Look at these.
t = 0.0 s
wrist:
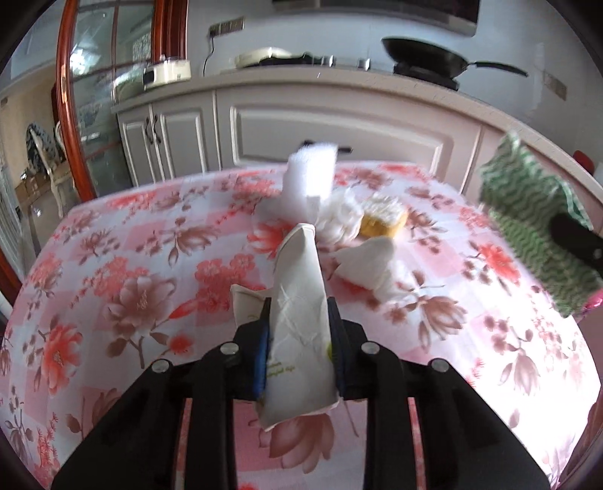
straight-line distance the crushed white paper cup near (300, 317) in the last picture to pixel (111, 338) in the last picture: 177 millimetres
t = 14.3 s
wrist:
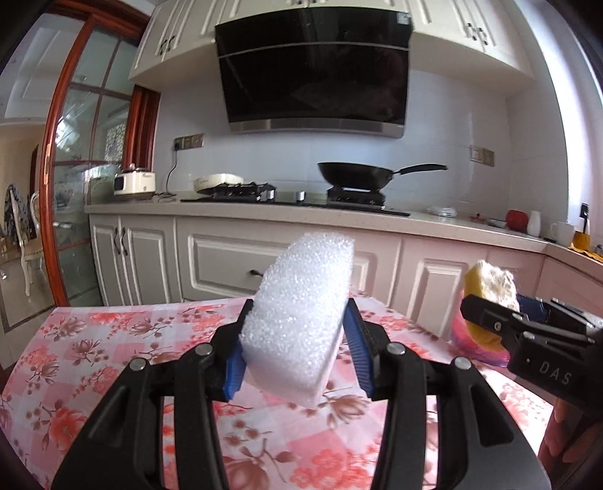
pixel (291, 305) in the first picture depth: 99 millimetres
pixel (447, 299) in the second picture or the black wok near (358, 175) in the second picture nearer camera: Pixel (447, 299) in the second picture
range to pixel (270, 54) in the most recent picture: 783 millimetres
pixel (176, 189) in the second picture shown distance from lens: 1352 millimetres
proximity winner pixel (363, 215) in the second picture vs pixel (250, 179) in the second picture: Pixel (363, 215) in the second picture
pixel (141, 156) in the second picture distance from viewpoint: 1307 millimetres
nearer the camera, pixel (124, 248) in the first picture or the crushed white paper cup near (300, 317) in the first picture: The crushed white paper cup near (300, 317) in the first picture
